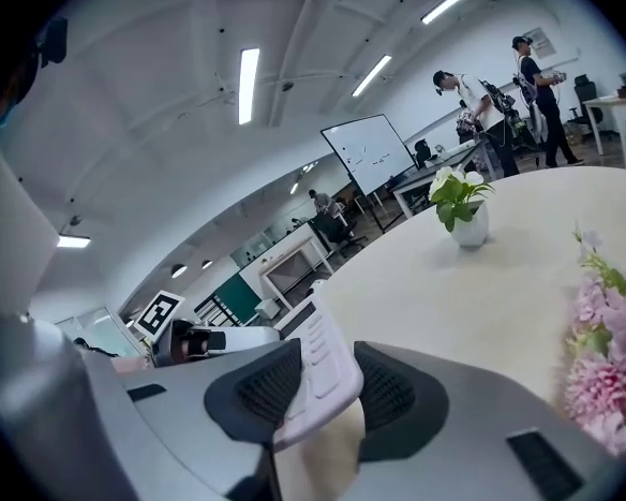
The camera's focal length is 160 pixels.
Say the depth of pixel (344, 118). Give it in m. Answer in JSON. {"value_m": 4.25}
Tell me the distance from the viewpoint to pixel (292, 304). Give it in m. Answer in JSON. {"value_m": 2.80}
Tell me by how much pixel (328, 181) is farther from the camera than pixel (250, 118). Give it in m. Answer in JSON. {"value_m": 3.34}
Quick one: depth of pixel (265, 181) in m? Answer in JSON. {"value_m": 3.53}
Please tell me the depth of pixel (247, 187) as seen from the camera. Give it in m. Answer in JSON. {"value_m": 3.40}
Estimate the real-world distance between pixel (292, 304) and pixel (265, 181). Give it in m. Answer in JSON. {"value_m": 2.72}
